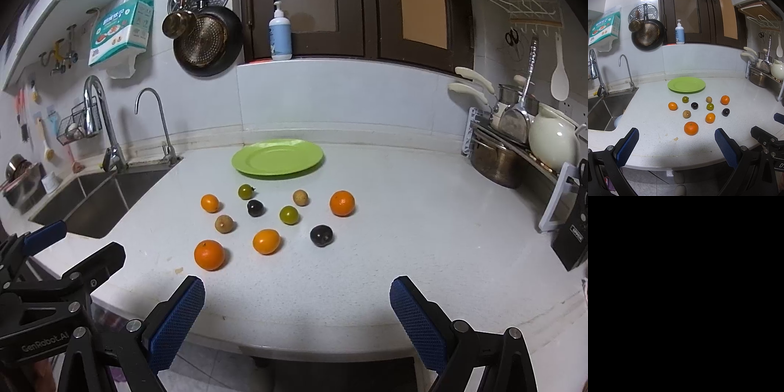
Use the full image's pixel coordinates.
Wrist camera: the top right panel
Say which is more distant from the camera: the white counter @ (745,105) or the dark plum @ (725,112).
white counter
How far apart, point to point, are the dark plum @ (725,112) and the small orange @ (710,118) (centimetres)? Leave out the unit.
7.4
Going by depth from the camera, is the large orange @ (691,128) the nearer one relative to the spot at (633,42)? Return a boolean.
true
What distance is the small orange @ (710,118) from the camera at (centimetres)? Leave out the unit.
28.6
Which is closer to where the photo was taken from, the spot at (656,44) or the spot at (699,77)?
spot at (656,44)
